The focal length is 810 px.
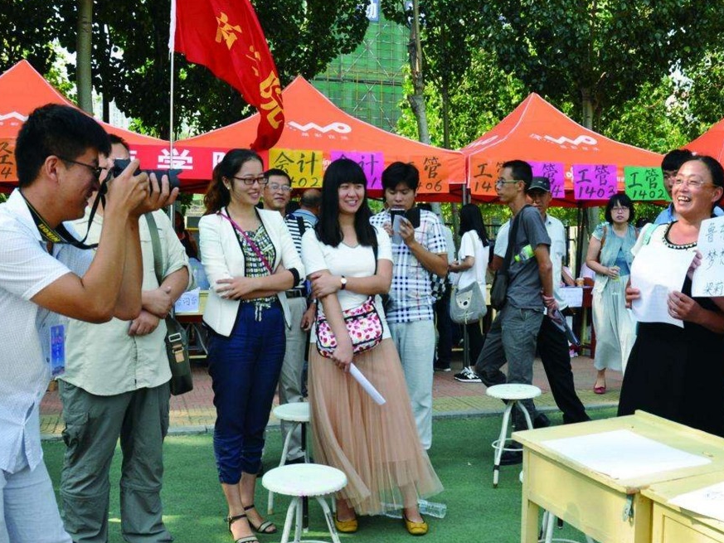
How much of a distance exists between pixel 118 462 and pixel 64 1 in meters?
10.1

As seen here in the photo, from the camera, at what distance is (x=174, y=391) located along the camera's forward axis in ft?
12.3

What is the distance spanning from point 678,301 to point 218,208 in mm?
2180

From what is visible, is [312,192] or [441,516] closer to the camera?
[441,516]

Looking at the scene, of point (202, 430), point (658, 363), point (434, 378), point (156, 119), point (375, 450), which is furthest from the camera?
point (156, 119)

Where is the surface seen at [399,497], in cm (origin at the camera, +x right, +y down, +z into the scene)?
(19, 116, 414)

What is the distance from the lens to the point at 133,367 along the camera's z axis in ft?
11.5

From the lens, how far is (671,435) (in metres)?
2.67

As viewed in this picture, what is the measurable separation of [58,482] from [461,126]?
812 inches

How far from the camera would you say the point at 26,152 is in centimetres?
215

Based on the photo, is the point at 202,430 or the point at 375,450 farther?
the point at 202,430

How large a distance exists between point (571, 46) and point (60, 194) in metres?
13.1

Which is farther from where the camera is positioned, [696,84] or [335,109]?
[696,84]

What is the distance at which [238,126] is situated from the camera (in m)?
8.95

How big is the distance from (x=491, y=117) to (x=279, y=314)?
67.1 ft

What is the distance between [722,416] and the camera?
129 inches

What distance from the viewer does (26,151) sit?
2.15 metres

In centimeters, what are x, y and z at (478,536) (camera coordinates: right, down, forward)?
(59, 133, 402)

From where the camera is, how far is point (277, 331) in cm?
395

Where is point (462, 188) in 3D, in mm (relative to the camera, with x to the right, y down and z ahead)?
(1221, -1006, 9794)

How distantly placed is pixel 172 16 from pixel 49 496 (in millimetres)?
3620

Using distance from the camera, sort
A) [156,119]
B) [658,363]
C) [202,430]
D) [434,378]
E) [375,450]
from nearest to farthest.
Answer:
[658,363], [375,450], [202,430], [434,378], [156,119]

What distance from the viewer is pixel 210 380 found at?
8.89 m
